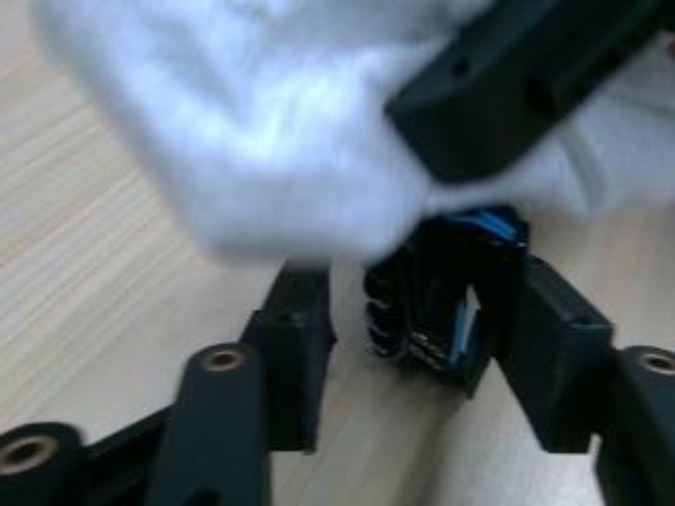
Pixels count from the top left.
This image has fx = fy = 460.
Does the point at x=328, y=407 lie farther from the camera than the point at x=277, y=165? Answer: Yes.
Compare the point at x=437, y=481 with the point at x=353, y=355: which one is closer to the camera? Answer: The point at x=437, y=481.
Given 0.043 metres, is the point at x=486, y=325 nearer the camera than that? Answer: No.
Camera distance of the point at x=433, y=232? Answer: Roughly 0.084 metres.
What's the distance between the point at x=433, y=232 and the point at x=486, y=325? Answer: Roughly 0.020 metres.
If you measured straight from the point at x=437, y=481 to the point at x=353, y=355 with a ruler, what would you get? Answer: Roughly 0.042 metres.
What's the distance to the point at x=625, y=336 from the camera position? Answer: Roughly 0.140 metres.
